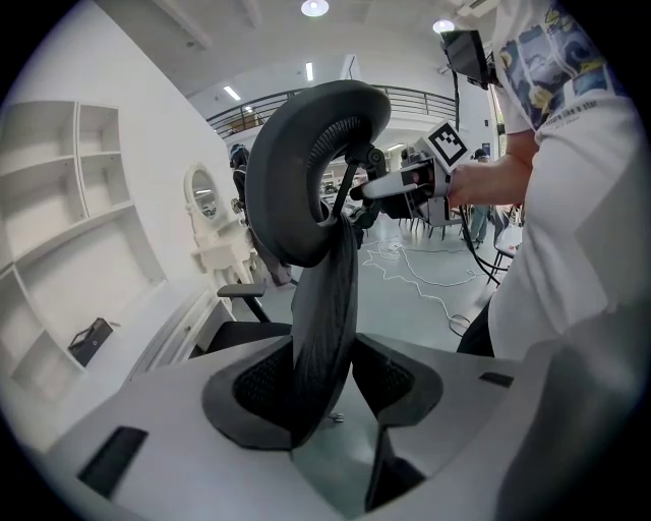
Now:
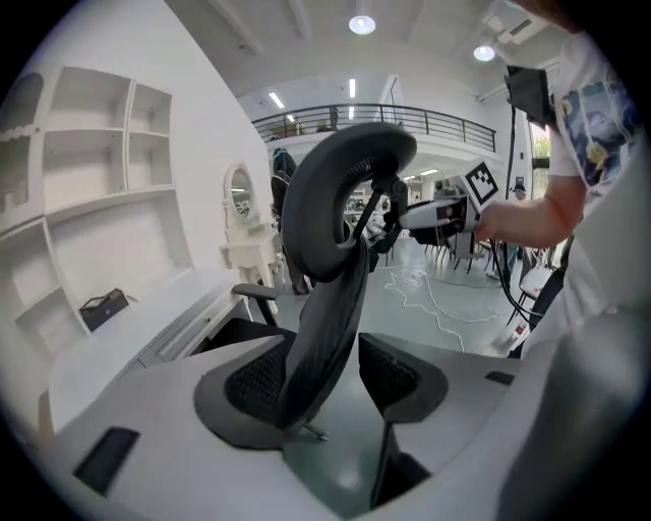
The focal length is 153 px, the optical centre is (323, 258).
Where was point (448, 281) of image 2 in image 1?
[424, 249]
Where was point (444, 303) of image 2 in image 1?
[422, 272]
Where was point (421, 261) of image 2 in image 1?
[396, 234]
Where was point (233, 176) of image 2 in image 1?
[193, 179]
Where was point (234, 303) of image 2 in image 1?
[212, 307]
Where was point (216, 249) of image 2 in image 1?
[187, 257]
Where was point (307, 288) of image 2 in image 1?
[288, 277]
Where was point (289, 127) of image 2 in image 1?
[247, 119]
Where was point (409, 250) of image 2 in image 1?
[383, 226]
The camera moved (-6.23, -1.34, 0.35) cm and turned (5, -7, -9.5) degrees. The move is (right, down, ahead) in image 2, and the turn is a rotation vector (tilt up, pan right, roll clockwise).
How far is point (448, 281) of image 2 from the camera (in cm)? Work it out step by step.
In image 1: (424, 249)
Lens distortion: too large to triangulate
Depth by eye: about 179.5 cm
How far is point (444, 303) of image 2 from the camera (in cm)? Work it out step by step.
In image 1: (422, 272)
Lens distortion: too large to triangulate
Depth by eye: about 141.3 cm
